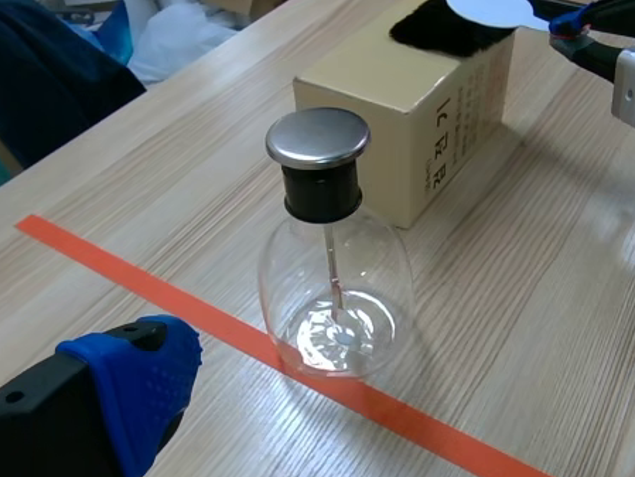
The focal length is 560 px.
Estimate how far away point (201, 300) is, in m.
0.402
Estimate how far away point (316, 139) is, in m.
0.257
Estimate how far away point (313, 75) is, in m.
0.388
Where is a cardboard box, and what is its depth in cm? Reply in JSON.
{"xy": [430, 106], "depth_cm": 37.8}
